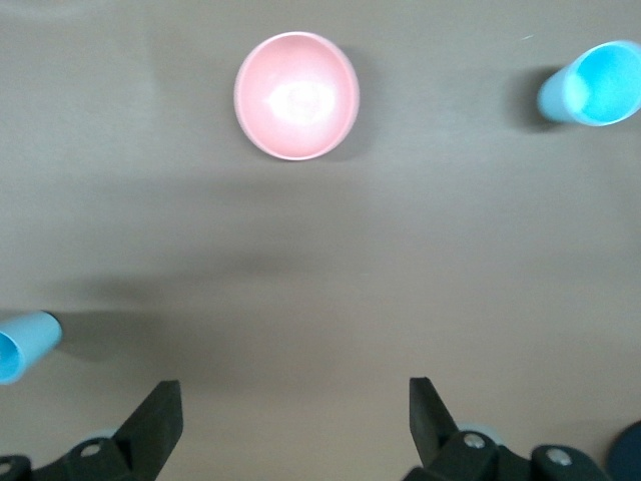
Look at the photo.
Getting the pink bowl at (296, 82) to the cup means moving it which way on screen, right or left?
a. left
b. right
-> b.
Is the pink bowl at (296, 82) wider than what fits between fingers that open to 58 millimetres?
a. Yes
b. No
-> a.
